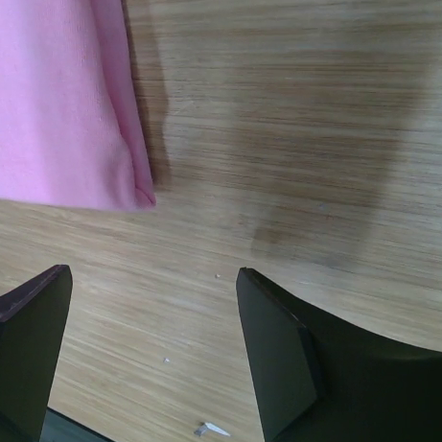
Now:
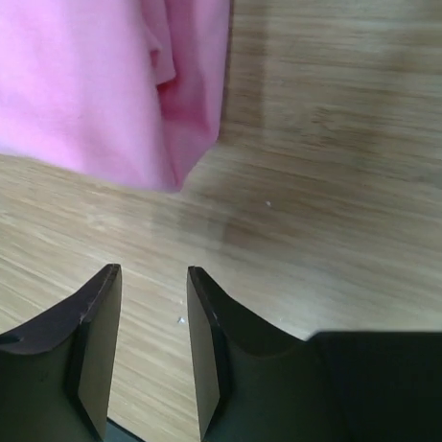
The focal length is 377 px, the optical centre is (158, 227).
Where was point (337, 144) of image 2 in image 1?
[257, 238]
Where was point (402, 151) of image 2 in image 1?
[299, 244]
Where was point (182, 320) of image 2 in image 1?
[167, 359]
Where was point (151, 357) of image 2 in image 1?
[145, 389]
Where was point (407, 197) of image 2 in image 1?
[309, 272]
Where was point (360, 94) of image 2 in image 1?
[266, 208]
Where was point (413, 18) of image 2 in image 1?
[289, 167]
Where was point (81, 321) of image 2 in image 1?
on the gripper
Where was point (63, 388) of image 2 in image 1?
on the gripper
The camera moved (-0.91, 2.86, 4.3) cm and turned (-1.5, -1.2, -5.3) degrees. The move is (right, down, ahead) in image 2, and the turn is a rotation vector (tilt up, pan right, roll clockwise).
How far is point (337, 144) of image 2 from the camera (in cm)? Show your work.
Same point in image 1: (257, 238)
Lens distortion: small
Corrected for the turn = (257, 238) rotated by (1.5, 1.2, 5.3) degrees = (264, 238)
Shift in y = 238 - 144 = 94 px
Pixels from centre = 238 - 227 = 11 px
Depth = (focal length * move down - pixels from centre * move ahead) / shift = (377 * 2.86 - 11 * 4.3) / 94 = (1078.22 - 47.3) / 94 = 1030.92 / 94 = 11.0 cm
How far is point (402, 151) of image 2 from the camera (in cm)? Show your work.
Same point in image 1: (299, 244)
Lens distortion: small
Corrected for the turn = (299, 244) rotated by (1.5, 1.2, 5.3) degrees = (306, 248)
Shift in y = 248 - 151 = 97 px
Pixels from centre = 248 - 227 = 21 px
Depth = (focal length * move down - pixels from centre * move ahead) / shift = (377 * 2.86 - 21 * 4.3) / 97 = (1078.22 - 90.3) / 97 = 987.92 / 97 = 10.2 cm
